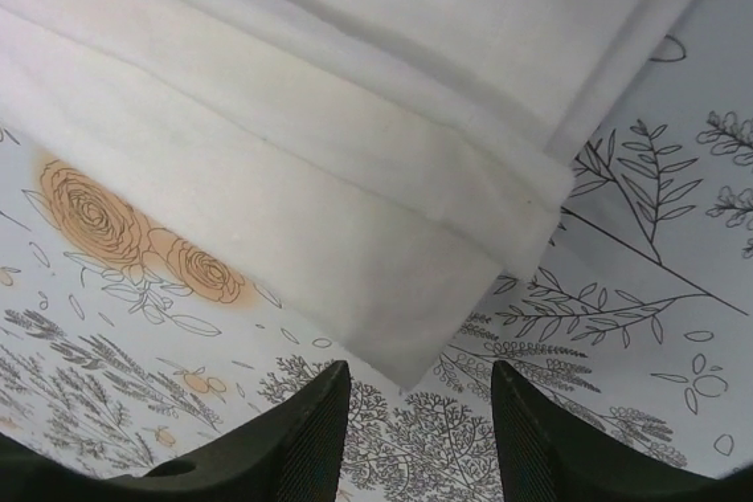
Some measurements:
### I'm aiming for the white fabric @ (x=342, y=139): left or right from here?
My answer: left.

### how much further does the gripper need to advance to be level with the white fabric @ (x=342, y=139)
About 25 mm along the axis.

